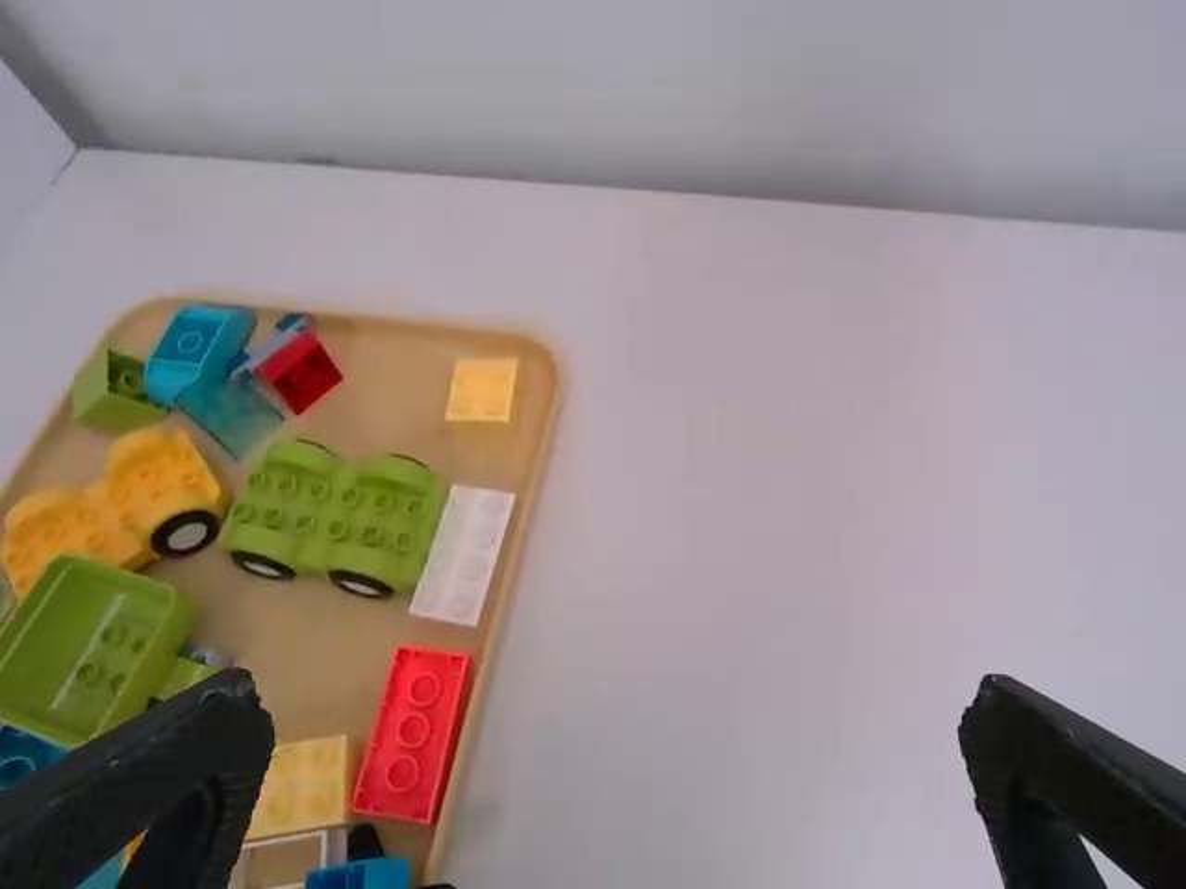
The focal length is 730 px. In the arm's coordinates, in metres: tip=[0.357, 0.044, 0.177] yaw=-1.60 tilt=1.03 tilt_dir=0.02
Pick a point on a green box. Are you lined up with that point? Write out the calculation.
Green box: pixel (93, 639)
Going straight down, the gripper lands at: (659, 843)
Gap right in the image: about -0.238 m
Gap up in the image: about 0.077 m
Image right, in the arm's axes = (cos(yaw), sin(yaw)) = (cos(-1.60), sin(-1.60)) = (-0.029, -1.000)
Image up, in the arm's axes = (-sin(yaw), cos(yaw)) = (1.000, -0.029)
Move = gap right * image right + gap up * image up = -0.238 * (-0.029, -1.000) + 0.077 * (1.000, -0.029) = (0.084, 0.236) m
Goal = tip + move = (0.357, 0.044) + (0.084, 0.236) = (0.441, 0.280) m
Length of the move = sqrt(0.084^2 + 0.236^2) = 0.251 m
Lined up (within 0.02 m)? 0.251 >= 0.02, so no
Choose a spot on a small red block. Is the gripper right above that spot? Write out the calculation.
Small red block: pixel (401, 782)
Going straight down, the gripper lands at: (659, 843)
Gap right in the image: about -0.101 m
Gap up in the image: about 0.021 m
Image right, in the arm's axes = (cos(yaw), sin(yaw)) = (cos(-1.60), sin(-1.60)) = (-0.029, -1.000)
Image up, in the arm's axes = (-sin(yaw), cos(yaw)) = (1.000, -0.029)
Move = gap right * image right + gap up * image up = -0.101 * (-0.029, -1.000) + 0.021 * (1.000, -0.029) = (0.024, 0.100) m
Goal = tip + move = (0.357, 0.044) + (0.024, 0.100) = (0.381, 0.144) m
Length of the move = sqrt(0.024^2 + 0.100^2) = 0.103 m
Lined up (within 0.02 m)? 0.103 >= 0.02, so no
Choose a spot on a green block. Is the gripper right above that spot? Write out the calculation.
Green block: pixel (113, 406)
Going straight down, the gripper lands at: (659, 843)
Gap right in the image: about -0.272 m
Gap up in the image: about 0.199 m
Image right, in the arm's axes = (cos(yaw), sin(yaw)) = (cos(-1.60), sin(-1.60)) = (-0.029, -1.000)
Image up, in the arm's axes = (-sin(yaw), cos(yaw)) = (1.000, -0.029)
Move = gap right * image right + gap up * image up = -0.272 * (-0.029, -1.000) + 0.199 * (1.000, -0.029) = (0.207, 0.266) m
Goal = tip + move = (0.357, 0.044) + (0.207, 0.266) = (0.564, 0.310) m
Length of the move = sqrt(0.207^2 + 0.266^2) = 0.337 m
Lined up (within 0.02 m)? 0.337 >= 0.02, so no
